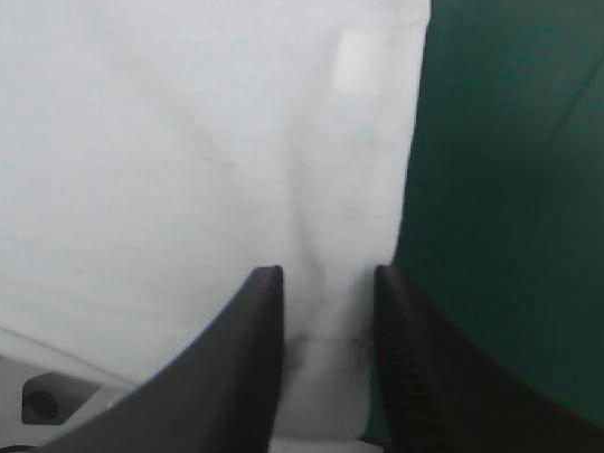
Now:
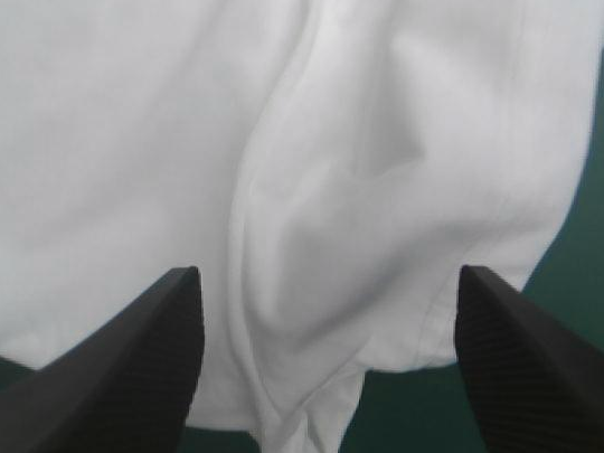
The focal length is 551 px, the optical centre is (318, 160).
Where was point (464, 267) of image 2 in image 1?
on the gripper
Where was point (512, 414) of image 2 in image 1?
on the gripper
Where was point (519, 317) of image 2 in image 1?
on the gripper
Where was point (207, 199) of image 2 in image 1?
out of view
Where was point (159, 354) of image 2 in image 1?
on the gripper
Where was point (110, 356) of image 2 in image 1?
on the gripper
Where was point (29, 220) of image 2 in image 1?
out of view
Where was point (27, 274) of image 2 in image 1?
out of view
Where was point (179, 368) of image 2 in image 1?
on the gripper
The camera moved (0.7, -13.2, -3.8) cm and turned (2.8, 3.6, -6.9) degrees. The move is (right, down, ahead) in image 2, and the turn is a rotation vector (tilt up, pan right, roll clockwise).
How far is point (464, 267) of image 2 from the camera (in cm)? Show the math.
In image 1: it moves with the camera, so can't triangulate
Estimated depth ≈ 11.8 cm
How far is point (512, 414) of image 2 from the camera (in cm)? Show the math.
In image 1: it moves with the camera, so can't triangulate
Estimated depth ≈ 9.2 cm
